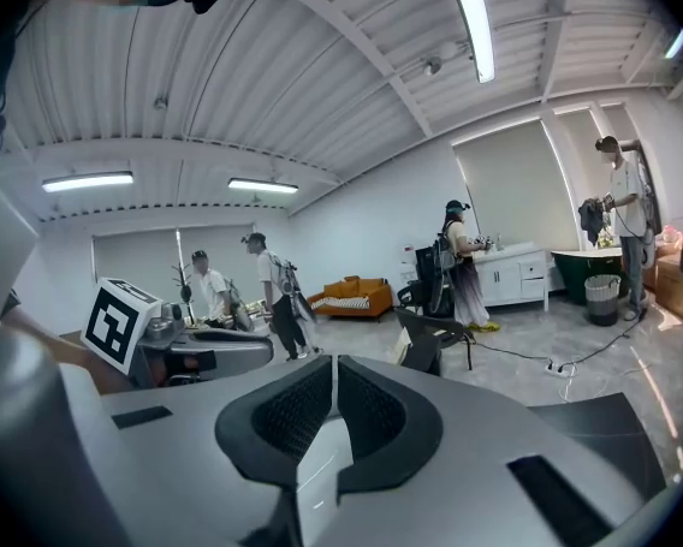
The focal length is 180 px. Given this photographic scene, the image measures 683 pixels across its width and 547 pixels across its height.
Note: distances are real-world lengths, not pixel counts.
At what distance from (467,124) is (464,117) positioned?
0.248 m

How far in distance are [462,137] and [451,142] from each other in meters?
0.185

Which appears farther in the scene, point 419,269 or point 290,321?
point 419,269

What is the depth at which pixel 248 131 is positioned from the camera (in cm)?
164.6

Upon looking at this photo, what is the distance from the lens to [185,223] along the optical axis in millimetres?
2828

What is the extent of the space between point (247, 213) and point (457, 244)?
4.087 meters

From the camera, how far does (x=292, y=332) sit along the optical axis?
209.0cm

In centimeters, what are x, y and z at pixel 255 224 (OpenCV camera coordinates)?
(-200.0, -113.6, 389.3)

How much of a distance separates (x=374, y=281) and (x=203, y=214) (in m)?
3.660

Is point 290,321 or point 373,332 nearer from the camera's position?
point 290,321

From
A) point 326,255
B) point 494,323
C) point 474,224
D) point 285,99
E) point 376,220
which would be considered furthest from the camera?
point 326,255

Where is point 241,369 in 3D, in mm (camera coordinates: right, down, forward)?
(-99, 97, 156)

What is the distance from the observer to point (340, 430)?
0.319 metres

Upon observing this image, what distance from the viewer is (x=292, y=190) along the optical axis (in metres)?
2.755

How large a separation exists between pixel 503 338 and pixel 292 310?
2294 millimetres

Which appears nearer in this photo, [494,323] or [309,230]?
[494,323]

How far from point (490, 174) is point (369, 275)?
2584mm

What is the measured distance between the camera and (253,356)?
0.165 meters

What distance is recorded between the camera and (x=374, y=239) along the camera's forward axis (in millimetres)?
3192

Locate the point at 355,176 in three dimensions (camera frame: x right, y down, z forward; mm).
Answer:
(252, -1754, 3011)

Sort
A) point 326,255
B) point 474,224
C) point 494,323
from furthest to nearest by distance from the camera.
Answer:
point 326,255 → point 474,224 → point 494,323

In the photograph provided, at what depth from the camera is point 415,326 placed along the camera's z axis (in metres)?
1.209

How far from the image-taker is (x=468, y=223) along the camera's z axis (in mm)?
2284
